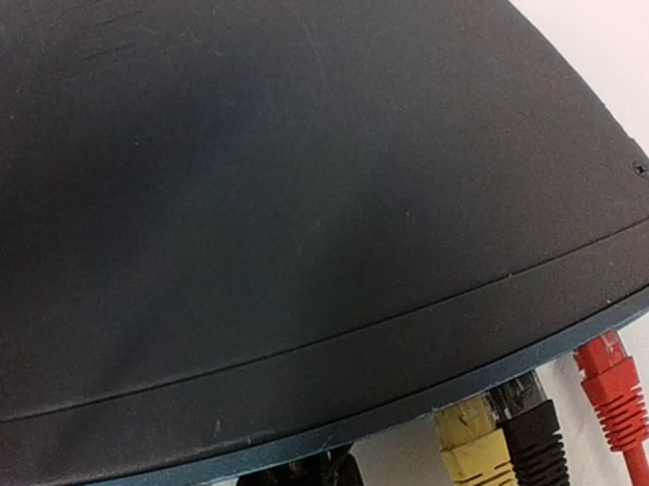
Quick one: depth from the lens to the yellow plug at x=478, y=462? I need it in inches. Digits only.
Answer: 3.6
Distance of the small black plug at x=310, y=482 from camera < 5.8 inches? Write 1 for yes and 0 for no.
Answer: 1
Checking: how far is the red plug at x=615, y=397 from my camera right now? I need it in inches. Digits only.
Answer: 3.9
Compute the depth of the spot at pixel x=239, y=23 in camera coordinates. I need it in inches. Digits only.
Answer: 5.6
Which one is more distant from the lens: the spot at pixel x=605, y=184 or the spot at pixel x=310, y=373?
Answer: spot at pixel x=605, y=184
